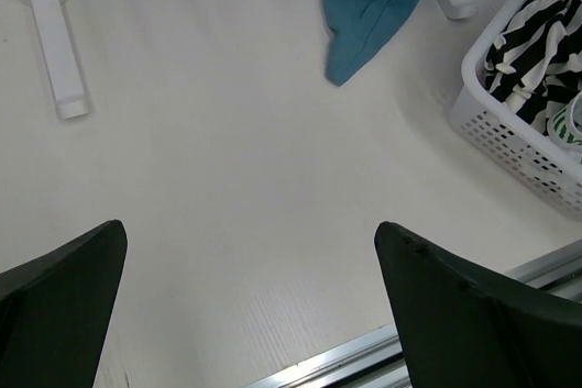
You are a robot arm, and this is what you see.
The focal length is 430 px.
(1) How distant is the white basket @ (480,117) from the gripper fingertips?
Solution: Distance is 0.392m.
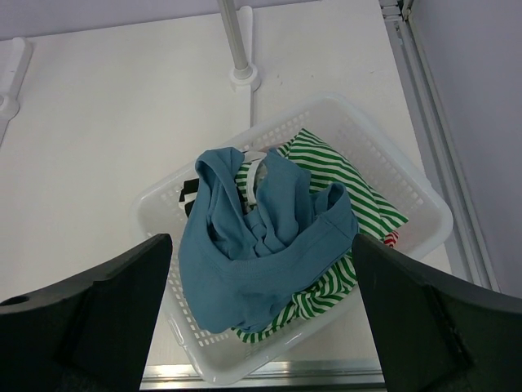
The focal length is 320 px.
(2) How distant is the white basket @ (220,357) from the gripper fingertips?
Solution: Distance is 0.278m.
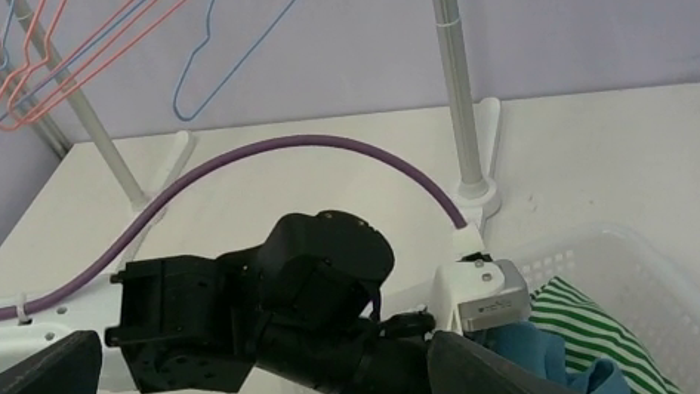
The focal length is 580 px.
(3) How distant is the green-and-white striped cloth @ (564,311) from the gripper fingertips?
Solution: Distance is 0.387m.
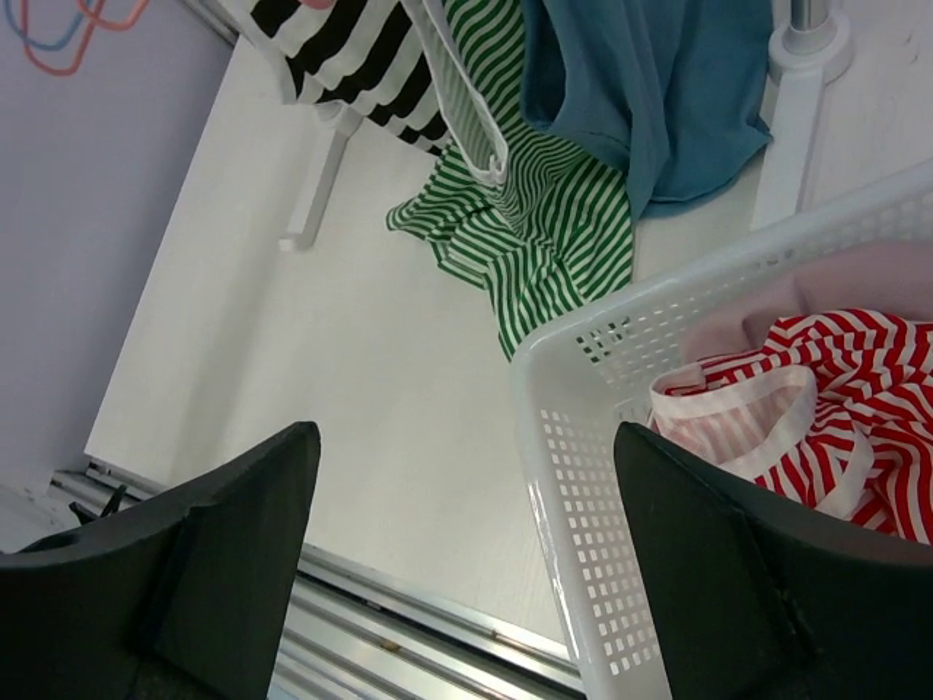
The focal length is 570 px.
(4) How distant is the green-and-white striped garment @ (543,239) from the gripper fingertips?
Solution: Distance is 0.372m.
